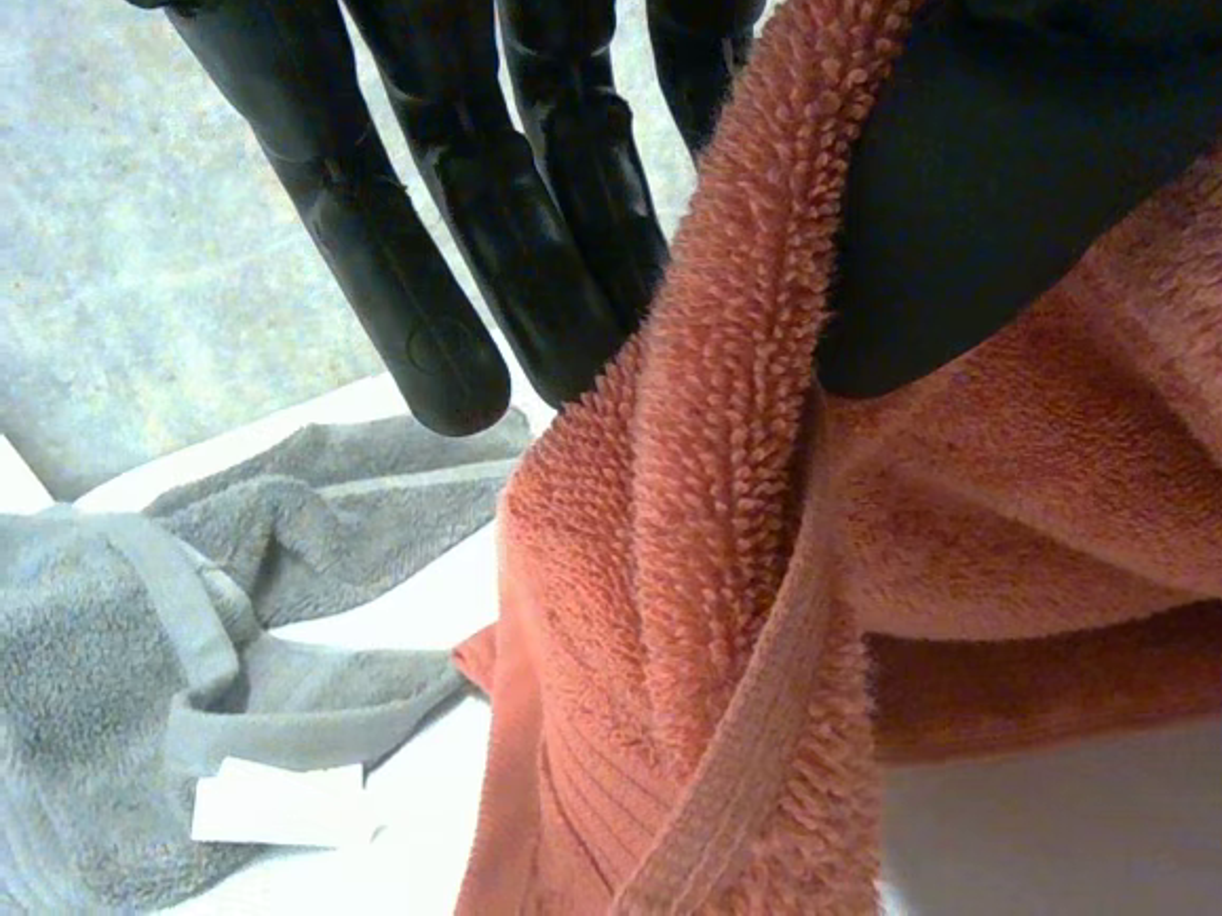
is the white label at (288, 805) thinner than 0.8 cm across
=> nope
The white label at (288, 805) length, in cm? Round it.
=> 5 cm
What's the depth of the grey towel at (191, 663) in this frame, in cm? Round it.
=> 31 cm
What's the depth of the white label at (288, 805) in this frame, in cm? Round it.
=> 23 cm
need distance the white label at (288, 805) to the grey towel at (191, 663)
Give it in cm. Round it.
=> 11 cm
